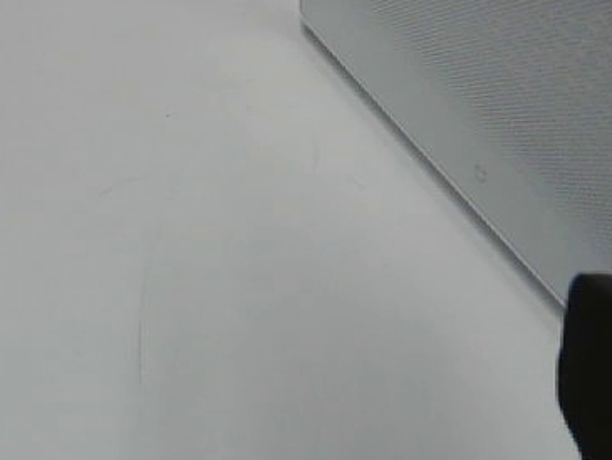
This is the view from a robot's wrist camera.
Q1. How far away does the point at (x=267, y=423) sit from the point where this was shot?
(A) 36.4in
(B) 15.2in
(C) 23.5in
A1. B

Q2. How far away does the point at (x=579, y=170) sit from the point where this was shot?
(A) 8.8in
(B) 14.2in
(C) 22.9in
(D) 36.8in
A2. B

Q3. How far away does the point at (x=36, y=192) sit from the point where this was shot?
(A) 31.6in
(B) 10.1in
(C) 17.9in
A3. C

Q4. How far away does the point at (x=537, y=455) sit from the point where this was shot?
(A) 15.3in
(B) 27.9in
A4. A

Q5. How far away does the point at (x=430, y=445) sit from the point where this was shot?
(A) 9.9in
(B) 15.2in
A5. B

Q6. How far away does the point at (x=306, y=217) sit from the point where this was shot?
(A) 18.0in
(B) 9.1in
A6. A

